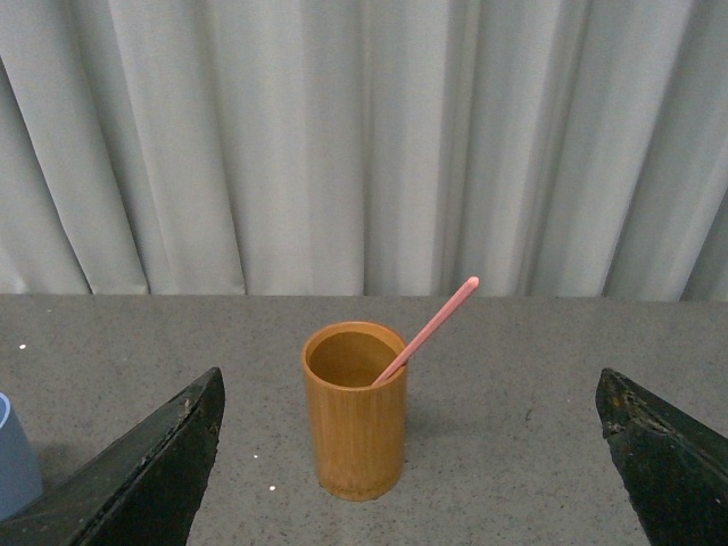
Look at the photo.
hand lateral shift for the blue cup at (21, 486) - Left: 26.9 cm.
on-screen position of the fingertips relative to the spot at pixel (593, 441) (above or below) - Above.
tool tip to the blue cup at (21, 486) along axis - 13.9 cm.
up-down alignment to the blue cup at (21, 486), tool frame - Down: 23.8 cm.
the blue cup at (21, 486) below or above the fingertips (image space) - Below.
